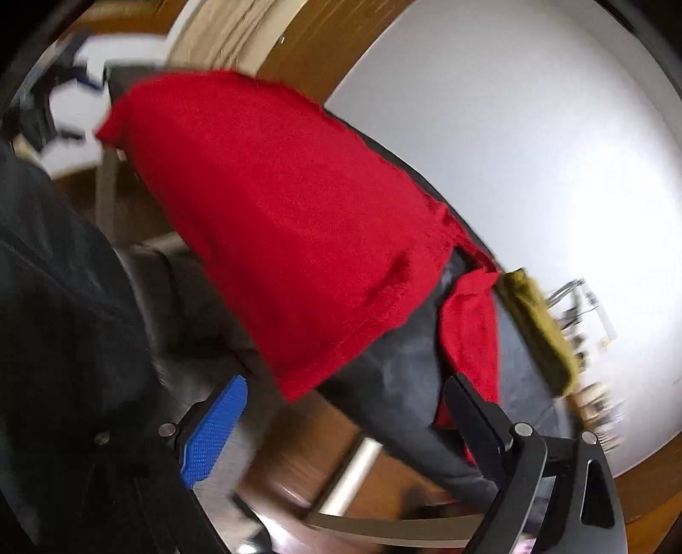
Using depth, how far is the spot at pixel (382, 96) from the olive-green folded garment near (541, 328)? Use metres. No need to be exact.
2.0
Looking at this photo, is the spot at pixel (522, 376) farther from the camera than the olive-green folded garment near (541, 328)? Return a boolean.
false
Where along the depth axis is the spot at pixel (404, 96), counting from the camera? Use metres. No need to be exact.
1.5
Compared with the spot at pixel (382, 96), is the spot at pixel (507, 131) closer to the camera? Return a boolean.
true
What's the 3D distance the spot at pixel (507, 131) to the spot at pixel (404, 96)? Use metres. No need to be exact.
0.8
